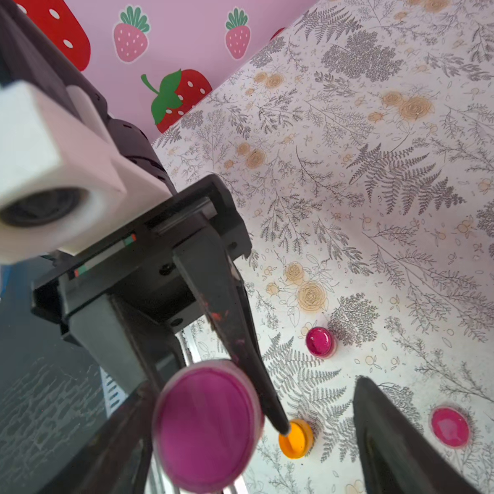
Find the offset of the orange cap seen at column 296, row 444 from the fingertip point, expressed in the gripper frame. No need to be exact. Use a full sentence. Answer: Reaching the orange cap seen at column 296, row 444 means the fingers travel 0.04 m to the right, 0.23 m down and 0.12 m forward.
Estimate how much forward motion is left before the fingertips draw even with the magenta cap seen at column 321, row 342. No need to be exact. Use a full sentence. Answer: Along the gripper's pointing direction, the magenta cap seen at column 321, row 342 lies ahead of the fingertips by 0.18 m.
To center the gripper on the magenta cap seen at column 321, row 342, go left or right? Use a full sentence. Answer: With respect to the fingers, the magenta cap seen at column 321, row 342 is located on the right.
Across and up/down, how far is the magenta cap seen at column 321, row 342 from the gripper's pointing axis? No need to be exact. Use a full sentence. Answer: Move the gripper 0.08 m to the right and 0.16 m down.
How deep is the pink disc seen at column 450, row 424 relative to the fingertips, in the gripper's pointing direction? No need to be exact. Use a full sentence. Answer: In the gripper's forward direction, the gap from the tips to the pink disc seen at column 450, row 424 measures 0.11 m.
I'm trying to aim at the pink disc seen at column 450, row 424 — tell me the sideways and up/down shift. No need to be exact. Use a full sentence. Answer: For the TCP to aim directly at the pink disc seen at column 450, row 424, the required in-plane correction is 0.19 m to the right and 0.19 m down.
